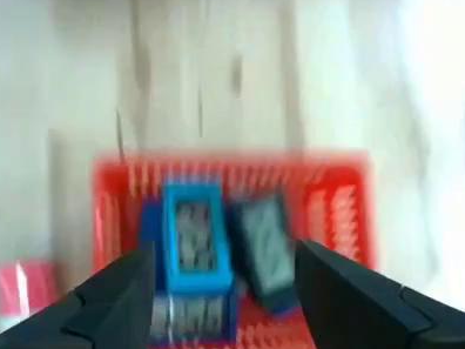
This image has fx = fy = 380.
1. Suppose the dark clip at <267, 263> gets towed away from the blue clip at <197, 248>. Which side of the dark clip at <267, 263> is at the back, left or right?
left
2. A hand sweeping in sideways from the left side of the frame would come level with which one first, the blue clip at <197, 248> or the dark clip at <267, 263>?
the blue clip
